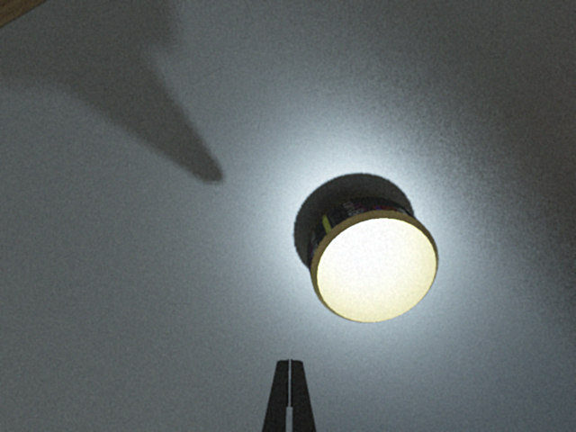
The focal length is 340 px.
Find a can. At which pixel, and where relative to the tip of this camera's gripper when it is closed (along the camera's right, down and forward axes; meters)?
(371, 259), offset (0.052, -0.038, 0.066)

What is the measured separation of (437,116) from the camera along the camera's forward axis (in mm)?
222

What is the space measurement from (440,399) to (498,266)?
0.142m

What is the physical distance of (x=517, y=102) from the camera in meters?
0.221

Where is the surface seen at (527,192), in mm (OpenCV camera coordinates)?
(171, -17, 245)

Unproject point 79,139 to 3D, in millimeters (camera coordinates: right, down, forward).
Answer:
(-131, -48, 217)

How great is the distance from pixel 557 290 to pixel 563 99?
6.00 inches

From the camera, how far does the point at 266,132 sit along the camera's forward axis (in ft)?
0.724

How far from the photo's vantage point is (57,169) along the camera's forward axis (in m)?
0.223

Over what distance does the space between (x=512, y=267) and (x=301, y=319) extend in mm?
170

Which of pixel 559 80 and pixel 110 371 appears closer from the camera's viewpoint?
pixel 559 80

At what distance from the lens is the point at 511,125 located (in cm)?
22.7

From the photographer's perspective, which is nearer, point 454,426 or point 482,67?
point 482,67

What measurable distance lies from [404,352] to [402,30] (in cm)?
24.7

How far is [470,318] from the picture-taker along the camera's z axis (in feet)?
0.937

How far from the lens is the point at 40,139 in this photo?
21.5 cm

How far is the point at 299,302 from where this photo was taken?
271mm

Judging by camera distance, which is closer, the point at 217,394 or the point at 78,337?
the point at 78,337
